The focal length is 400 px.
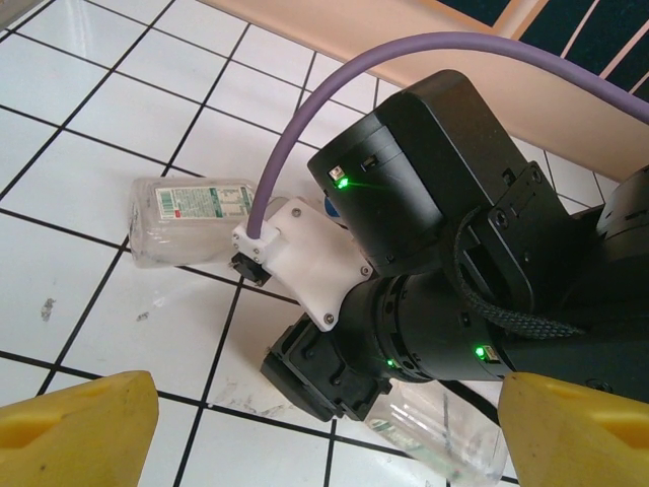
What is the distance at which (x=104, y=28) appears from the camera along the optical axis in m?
0.457

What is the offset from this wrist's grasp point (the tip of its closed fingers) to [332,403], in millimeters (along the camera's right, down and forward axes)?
(4, 55, 132)

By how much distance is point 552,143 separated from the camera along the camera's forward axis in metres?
0.677

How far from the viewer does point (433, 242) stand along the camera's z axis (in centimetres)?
14.9

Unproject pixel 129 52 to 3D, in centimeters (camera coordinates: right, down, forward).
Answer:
(-21.9, -21.9, 45.0)

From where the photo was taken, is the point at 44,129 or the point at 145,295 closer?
the point at 145,295

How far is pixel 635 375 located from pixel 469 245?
0.058 m

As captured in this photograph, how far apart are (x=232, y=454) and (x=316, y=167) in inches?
8.45

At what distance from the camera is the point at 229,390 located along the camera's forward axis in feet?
0.965

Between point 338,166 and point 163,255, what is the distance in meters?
0.204

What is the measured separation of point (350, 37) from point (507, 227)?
1.813ft

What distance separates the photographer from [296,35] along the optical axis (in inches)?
23.26

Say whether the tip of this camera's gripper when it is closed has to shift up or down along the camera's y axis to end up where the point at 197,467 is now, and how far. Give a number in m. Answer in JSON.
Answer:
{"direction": "down", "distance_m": 0.111}

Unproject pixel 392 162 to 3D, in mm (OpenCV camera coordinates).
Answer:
(25, -30, 145)

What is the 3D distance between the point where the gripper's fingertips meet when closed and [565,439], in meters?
0.048

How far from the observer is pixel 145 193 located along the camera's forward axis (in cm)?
28.6

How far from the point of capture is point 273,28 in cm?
57.8

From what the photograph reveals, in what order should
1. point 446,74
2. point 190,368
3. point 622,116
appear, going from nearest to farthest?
1. point 446,74
2. point 190,368
3. point 622,116

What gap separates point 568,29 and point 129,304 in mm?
638

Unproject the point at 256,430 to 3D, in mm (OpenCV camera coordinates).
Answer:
(-48, 132, 285)

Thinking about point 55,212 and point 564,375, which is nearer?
point 564,375

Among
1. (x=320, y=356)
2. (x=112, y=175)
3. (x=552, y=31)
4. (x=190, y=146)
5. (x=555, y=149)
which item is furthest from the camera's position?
(x=555, y=149)

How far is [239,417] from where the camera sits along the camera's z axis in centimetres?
28.6

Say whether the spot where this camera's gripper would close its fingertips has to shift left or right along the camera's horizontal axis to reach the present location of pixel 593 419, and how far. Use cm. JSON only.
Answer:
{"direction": "right", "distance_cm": 4.5}

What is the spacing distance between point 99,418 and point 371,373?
0.170 meters

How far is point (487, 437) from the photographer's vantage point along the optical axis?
34.2cm
